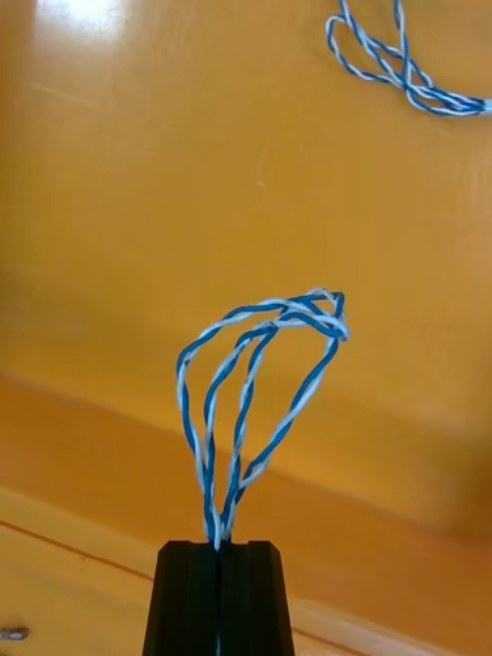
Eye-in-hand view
Q: Distance from camera to the surface at x=254, y=80: does it exceed 290mm? True or false?
A: false
Q: Distance from camera to the surface at x=425, y=56: does it exceed 400mm? True or false?
A: false
Q: Distance from camera to the surface at x=469, y=405: does it exceed 100mm? True or false?
A: true
Q: Distance from camera to the surface at x=169, y=178: does it exceed 280mm? True or false?
A: false
